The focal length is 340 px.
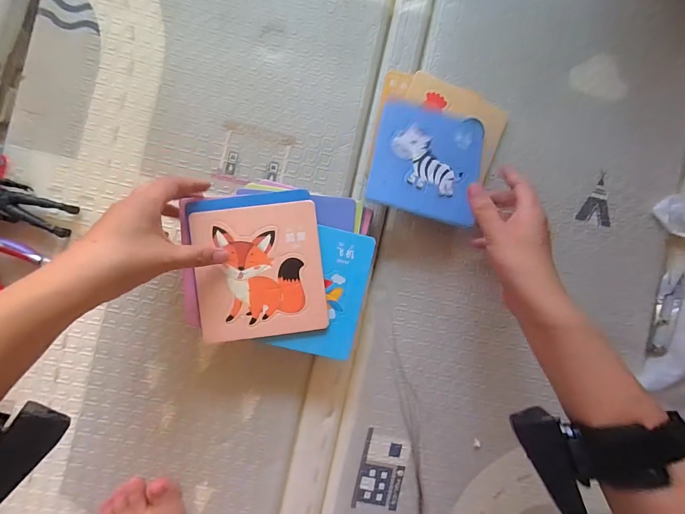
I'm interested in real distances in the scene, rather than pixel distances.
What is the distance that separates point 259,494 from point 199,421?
108 millimetres

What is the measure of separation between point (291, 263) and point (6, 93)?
36.7 centimetres

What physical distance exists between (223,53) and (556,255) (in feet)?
1.475

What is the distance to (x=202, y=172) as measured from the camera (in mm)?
376

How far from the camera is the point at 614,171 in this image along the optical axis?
1.317 ft

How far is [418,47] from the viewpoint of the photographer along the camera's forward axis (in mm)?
394

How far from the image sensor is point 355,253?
0.335m

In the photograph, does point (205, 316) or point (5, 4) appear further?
point (5, 4)

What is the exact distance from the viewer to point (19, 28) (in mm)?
361

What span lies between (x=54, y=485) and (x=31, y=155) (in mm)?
356

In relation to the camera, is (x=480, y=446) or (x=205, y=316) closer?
(x=205, y=316)

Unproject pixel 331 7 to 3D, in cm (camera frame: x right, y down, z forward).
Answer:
(-1.3, -28.2, 38.2)

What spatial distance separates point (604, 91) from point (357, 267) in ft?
1.195

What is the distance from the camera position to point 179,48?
0.374 metres

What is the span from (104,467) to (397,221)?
41.8 cm

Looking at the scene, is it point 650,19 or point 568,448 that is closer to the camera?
point 568,448

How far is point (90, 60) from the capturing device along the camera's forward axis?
36.7 centimetres

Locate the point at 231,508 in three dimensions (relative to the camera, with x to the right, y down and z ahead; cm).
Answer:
(-12.3, 28.1, 37.8)

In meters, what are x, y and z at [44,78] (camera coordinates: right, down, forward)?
(-0.325, -0.195, 0.369)

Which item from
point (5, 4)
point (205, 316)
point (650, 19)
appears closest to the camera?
point (205, 316)

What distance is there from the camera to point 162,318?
0.374 meters

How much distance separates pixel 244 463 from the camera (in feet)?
1.247

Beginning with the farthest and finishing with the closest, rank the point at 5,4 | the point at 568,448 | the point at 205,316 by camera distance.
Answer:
1. the point at 5,4
2. the point at 205,316
3. the point at 568,448
